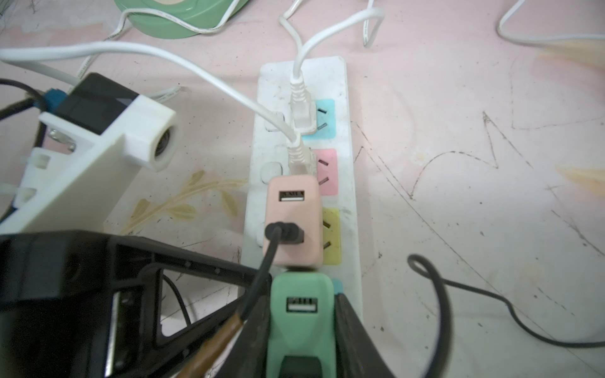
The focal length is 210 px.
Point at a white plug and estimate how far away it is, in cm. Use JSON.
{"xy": [303, 105], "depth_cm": 14.9}
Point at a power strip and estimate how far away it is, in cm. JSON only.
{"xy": [324, 71], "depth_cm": 18.8}
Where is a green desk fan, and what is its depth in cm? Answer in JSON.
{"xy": [202, 13], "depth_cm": 23.8}
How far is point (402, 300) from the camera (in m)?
0.15
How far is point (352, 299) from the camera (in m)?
0.13
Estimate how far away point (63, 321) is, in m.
0.08
